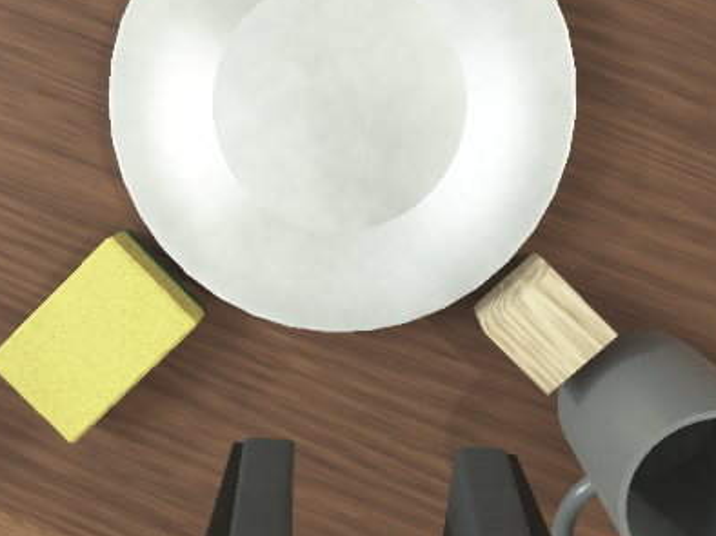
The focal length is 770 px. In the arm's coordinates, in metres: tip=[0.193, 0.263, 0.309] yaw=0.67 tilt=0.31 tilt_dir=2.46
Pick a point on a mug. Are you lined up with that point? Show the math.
Mug: at (695, 462)
Where the gripper would land: (374, 223)
Error right in the picture ≈ 0.171 m
Error up in the picture ≈ -0.115 m
Picture right, in the arm's axes = (cos(yaw), sin(yaw)) = (cos(0.67), sin(0.67)) = (0.784, 0.621)
Picture up, in the arm's axes = (-sin(yaw), cos(yaw)) = (-0.621, 0.784)
Move = error right × picture right + error up × picture up = 0.171 × (0.784, 0.621) + (-0.115) × (-0.621, 0.784) = (0.205, 0.016) m
Goal = tip + move = (0.193, 0.263) + (0.205, 0.016) = (0.398, 0.279) m
Length of the move = √(0.205² + 0.016²) = 0.206 m
Lined up (within 0.02 m)? 0.206 ≥ 0.02, so no
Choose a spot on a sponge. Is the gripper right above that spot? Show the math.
Sponge: at (99, 335)
Where the gripper would land: (374, 223)
Error right in the picture ≈ -0.139 m
Error up in the picture ≈ -0.061 m
Picture right, in the arm's axes = (cos(yaw), sin(yaw)) = (cos(0.67), sin(0.67)) = (0.784, 0.621)
Picture up, in the arm's axes = (-sin(yaw), cos(yaw)) = (-0.621, 0.784)
Move = error right × picture right + error up × picture up = -0.139 × (0.784, 0.621) + (-0.061) × (-0.621, 0.784) = (-0.071, -0.134) m
Goal = tip + move = (0.193, 0.263) + (-0.071, -0.134) = (0.122, 0.129) m
Length of the move = √((-0.071)² + (-0.134)²) = 0.152 m
Lined up (within 0.02 m)? 0.152 ≥ 0.02, so no
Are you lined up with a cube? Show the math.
Cube: at (542, 324)
Where the gripper would land: (374, 223)
Error right in the picture ≈ 0.080 m
Error up in the picture ≈ -0.037 m
Picture right, in the arm's axes = (cos(yaw), sin(yaw)) = (cos(0.67), sin(0.67)) = (0.784, 0.621)
Picture up, in the arm's axes = (-sin(yaw), cos(yaw)) = (-0.621, 0.784)
Move = error right × picture right + error up × picture up = 0.080 × (0.784, 0.621) + (-0.037) × (-0.621, 0.784) = (0.086, 0.021) m
Goal = tip + move = (0.193, 0.263) + (0.086, 0.021) = (0.279, 0.284) m
Length of the move = √(0.086² + 0.021²) = 0.089 m
Lined up (within 0.02 m)? 0.089 ≥ 0.02, so no
